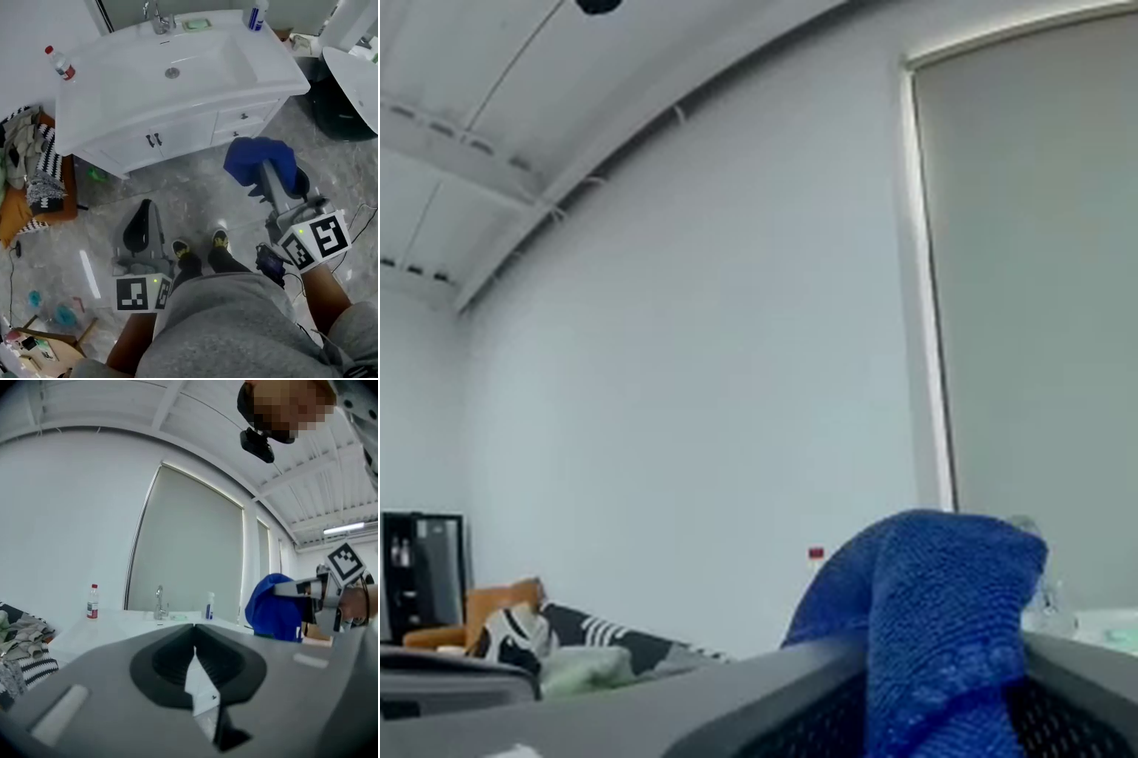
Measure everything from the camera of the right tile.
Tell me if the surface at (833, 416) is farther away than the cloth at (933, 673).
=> yes
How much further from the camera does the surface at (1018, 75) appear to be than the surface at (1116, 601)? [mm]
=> Estimated 382 mm.
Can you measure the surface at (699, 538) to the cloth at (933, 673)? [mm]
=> Close to 1380 mm.
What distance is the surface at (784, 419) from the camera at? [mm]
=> The surface at (784, 419) sits about 1184 mm away.
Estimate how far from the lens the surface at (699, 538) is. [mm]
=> It's about 1354 mm away.
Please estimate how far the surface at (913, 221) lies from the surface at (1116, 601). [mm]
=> It comes to 1109 mm.
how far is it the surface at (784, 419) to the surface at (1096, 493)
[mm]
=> Close to 811 mm.
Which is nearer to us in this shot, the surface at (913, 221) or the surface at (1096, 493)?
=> Looks like the surface at (1096, 493).
